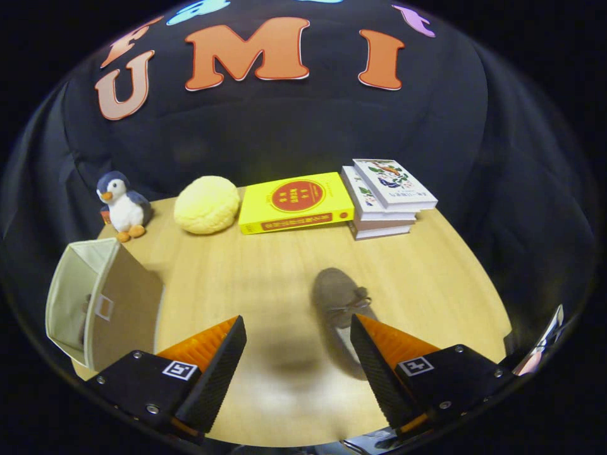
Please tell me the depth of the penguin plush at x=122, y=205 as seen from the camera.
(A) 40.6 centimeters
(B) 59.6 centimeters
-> (A)
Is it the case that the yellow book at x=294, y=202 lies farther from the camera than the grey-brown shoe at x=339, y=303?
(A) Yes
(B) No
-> (A)
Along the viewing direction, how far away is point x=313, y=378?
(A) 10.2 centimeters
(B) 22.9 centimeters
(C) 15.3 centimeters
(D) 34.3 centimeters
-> (B)
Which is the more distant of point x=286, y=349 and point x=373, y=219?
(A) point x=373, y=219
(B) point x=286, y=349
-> (A)
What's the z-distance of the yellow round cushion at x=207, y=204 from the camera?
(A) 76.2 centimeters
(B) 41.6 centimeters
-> (B)
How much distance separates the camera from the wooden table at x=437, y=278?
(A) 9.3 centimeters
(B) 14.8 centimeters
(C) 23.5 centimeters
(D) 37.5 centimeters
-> (D)
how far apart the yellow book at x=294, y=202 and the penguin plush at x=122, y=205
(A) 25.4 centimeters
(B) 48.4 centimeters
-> (B)
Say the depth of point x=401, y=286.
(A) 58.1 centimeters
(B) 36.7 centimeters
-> (B)
